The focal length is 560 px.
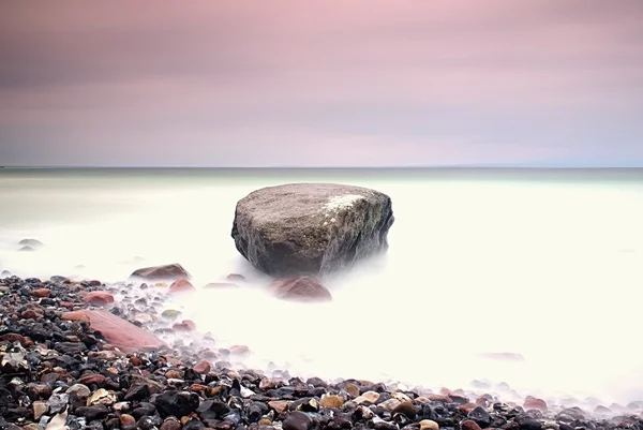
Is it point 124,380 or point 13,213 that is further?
point 13,213

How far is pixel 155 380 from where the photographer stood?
317cm

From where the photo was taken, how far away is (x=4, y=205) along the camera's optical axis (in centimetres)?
1916

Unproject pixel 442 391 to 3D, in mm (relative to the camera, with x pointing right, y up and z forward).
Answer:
(783, -1149, 3623)

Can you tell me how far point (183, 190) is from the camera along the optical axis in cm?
2894

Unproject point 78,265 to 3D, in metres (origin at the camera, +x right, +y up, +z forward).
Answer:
(-3.26, -0.68, 7.49)

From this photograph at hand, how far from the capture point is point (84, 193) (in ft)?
85.9

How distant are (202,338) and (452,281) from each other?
12.3 feet

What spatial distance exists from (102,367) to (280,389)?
1.05 meters

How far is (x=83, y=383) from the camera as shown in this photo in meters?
2.94

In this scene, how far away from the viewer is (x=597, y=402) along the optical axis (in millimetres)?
3676

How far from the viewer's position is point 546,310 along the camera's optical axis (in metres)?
5.95

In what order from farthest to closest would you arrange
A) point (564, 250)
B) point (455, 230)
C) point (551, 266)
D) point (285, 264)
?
point (455, 230) > point (564, 250) > point (551, 266) > point (285, 264)

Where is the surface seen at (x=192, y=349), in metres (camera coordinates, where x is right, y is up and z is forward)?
(-0.98, -1.02, 4.23)

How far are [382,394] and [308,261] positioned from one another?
291 centimetres

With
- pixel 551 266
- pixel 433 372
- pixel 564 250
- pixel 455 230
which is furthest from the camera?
pixel 455 230

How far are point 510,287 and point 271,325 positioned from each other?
3444 millimetres

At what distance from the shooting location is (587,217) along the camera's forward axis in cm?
1800

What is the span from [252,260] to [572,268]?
16.8 ft

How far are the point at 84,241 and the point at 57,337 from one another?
6.79 m

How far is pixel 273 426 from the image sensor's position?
2697 mm

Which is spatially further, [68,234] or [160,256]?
[68,234]

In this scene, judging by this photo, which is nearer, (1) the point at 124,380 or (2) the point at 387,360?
(1) the point at 124,380
